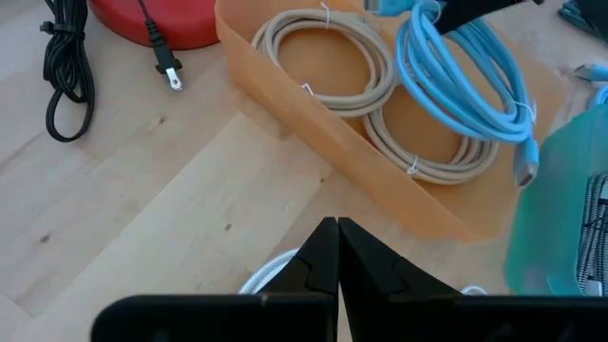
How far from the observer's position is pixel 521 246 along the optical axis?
27.7 centimetres

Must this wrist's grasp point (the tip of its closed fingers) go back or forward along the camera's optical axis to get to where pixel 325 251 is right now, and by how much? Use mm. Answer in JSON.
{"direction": "back", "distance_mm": 31}

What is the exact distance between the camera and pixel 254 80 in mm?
244

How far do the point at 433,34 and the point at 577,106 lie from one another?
30.4 cm

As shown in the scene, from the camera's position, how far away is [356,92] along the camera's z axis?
0.971 feet

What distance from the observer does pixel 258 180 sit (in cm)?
24.5

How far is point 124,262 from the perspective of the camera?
20.6 cm

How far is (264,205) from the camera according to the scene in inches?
9.45

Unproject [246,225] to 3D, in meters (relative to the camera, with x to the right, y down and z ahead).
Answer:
(-0.045, 0.039, 0.232)

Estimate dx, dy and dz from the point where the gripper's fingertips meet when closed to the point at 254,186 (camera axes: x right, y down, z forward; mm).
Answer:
(-51, -9, 133)

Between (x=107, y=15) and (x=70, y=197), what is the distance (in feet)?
0.48

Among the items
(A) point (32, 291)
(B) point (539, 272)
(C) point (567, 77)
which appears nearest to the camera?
(A) point (32, 291)

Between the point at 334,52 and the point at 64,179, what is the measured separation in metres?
0.25

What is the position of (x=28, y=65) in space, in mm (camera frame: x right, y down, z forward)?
(-212, -83, 233)

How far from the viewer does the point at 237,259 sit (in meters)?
0.22

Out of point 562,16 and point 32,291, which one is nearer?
point 32,291

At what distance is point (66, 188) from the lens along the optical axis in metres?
0.21

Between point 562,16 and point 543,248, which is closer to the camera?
point 543,248

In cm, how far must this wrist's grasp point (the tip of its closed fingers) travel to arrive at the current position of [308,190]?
14.3

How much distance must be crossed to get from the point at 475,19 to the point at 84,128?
11.45 inches

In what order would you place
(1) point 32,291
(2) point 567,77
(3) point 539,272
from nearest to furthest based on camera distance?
(1) point 32,291 < (3) point 539,272 < (2) point 567,77

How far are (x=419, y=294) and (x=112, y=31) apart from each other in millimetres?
309

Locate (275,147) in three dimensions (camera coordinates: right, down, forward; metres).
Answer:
(-0.026, -0.022, 0.258)

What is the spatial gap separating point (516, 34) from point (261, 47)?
33.3 cm

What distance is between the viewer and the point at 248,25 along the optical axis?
11.29 inches

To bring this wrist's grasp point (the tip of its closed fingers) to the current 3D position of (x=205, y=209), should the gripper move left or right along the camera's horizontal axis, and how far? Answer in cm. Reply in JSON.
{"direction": "left", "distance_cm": 8.5}
